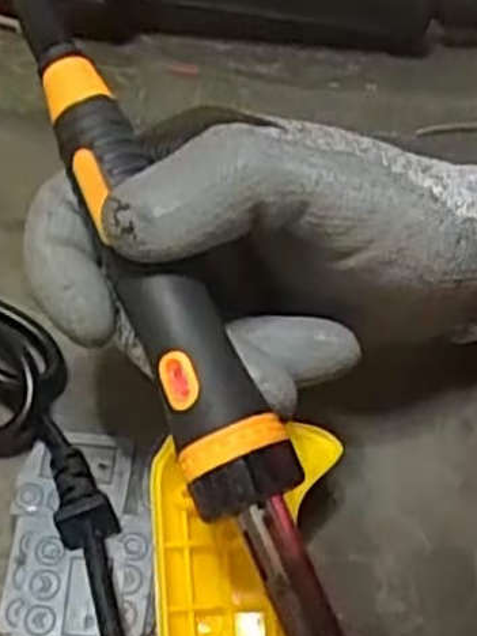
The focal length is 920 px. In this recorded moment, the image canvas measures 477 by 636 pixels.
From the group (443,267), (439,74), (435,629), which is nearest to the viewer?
(443,267)

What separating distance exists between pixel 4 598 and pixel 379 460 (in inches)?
4.80

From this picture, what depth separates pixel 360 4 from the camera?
1.253 feet

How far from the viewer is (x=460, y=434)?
0.981ft

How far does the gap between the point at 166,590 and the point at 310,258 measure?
0.310 ft

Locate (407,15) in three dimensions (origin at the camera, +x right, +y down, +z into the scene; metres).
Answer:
(0.069, -0.123, 0.384)

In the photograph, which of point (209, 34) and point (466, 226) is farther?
point (209, 34)

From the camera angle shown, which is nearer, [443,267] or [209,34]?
[443,267]

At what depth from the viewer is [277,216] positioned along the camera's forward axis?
0.671 feet

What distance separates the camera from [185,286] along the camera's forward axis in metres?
0.209

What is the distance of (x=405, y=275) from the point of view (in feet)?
0.739

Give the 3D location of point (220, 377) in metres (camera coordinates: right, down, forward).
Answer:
(-0.004, 0.013, 0.203)

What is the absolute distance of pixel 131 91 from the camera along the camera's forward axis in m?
0.379

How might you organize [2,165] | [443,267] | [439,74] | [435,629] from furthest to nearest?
[439,74], [2,165], [435,629], [443,267]

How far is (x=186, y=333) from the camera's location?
0.206 metres

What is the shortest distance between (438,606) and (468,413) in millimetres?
67

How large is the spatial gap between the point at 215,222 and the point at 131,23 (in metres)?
0.224

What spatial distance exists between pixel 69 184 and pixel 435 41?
0.737ft

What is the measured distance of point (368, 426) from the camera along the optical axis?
0.984 ft

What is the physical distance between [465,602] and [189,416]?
0.120m

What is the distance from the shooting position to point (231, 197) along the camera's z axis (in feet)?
0.642

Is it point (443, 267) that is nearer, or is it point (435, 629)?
point (443, 267)

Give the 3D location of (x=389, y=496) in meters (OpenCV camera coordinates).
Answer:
(0.047, 0.056, 0.287)
